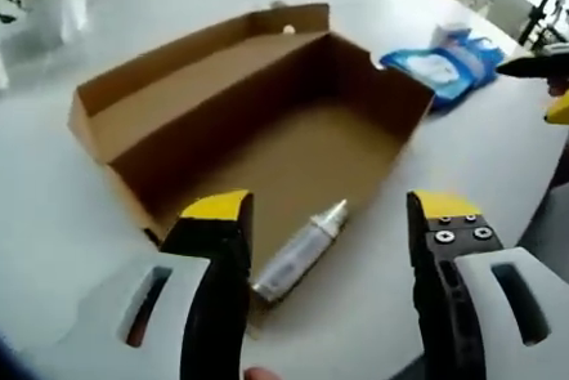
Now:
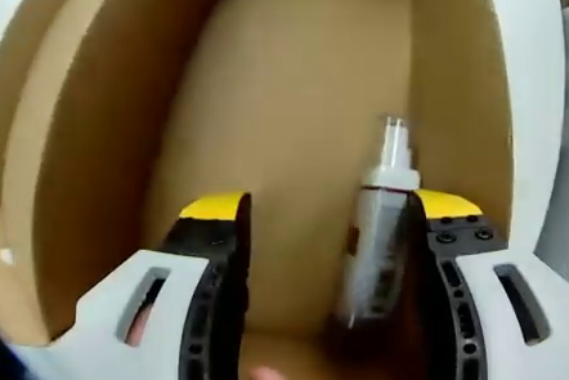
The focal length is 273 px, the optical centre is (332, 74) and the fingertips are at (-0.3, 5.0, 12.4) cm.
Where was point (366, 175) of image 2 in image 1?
[315, 221]
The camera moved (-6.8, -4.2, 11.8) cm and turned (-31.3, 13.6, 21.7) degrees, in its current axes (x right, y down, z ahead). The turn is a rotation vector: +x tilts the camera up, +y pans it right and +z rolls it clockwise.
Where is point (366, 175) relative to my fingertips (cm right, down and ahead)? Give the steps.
Match in image 1: (315, 221)
Lens distortion: too large to triangulate
Depth: about 13.4 cm
Right of the camera: about 1.7 cm
Down from the camera: about 5.2 cm
Offset = (right, down, depth) - fingertips = (1.7, 5.2, 13.4) - (-0.3, 5.0, 12.4) = (2.0, 0.2, 1.0) cm
If I closed now, would that point be between the fingertips? maybe
